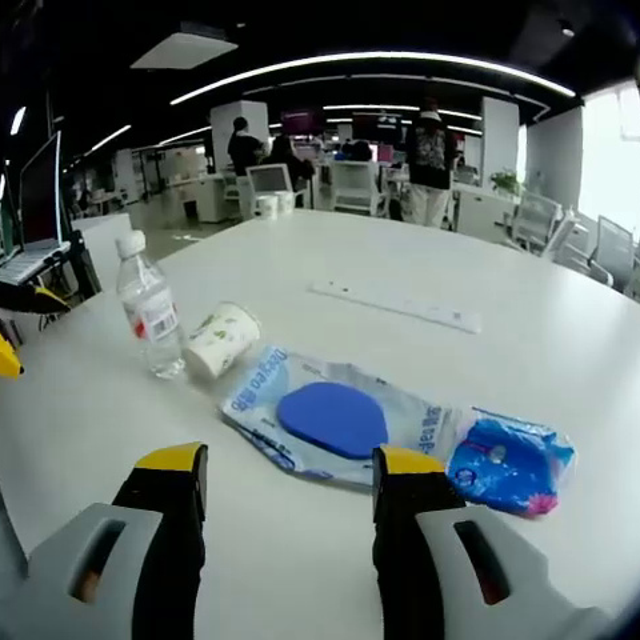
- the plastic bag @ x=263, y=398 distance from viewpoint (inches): 11.0
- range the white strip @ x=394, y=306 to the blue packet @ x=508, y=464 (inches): 12.0
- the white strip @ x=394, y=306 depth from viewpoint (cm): 43.2
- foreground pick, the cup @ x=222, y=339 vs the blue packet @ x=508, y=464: blue packet
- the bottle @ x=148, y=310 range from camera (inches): 10.6
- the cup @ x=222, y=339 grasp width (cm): 5.6
